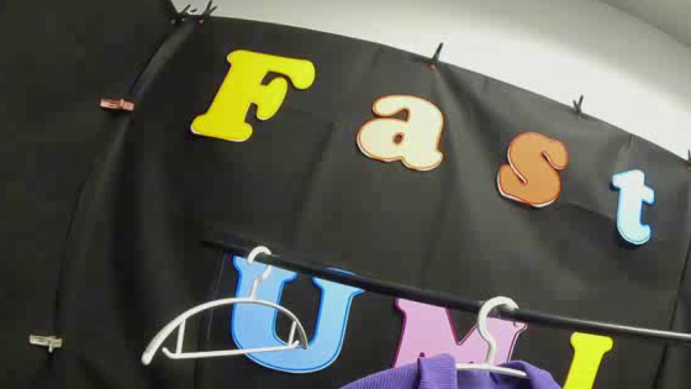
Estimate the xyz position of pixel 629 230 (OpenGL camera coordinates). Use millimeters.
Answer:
(809, -96, -915)

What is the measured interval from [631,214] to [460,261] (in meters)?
0.549

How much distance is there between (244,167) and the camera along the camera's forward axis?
1036mm

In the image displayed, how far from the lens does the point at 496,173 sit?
3.392 feet

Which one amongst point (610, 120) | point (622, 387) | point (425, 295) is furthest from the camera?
point (610, 120)

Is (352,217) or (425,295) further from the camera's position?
(352,217)

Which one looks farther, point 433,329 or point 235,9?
point 235,9

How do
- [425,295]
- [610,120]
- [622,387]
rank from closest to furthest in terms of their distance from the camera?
[425,295], [622,387], [610,120]

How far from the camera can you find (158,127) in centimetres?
106.3

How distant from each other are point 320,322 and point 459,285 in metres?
0.374

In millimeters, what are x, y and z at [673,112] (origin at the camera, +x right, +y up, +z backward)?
(1420, 499, -1303)

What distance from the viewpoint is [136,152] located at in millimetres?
1042

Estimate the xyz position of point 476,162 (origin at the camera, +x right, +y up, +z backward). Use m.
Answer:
(0.358, 0.107, -1.046)

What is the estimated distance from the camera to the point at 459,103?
3.672 ft

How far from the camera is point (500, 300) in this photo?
0.412m

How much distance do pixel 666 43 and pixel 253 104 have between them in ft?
6.614

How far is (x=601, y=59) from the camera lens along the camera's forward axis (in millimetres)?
1439

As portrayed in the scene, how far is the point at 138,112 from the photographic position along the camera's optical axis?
1074mm

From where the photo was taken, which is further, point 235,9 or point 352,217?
point 235,9

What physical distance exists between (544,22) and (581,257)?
4.278 ft

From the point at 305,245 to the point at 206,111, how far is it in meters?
0.524

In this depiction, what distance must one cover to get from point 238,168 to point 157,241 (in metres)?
0.311

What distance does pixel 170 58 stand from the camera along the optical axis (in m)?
1.131
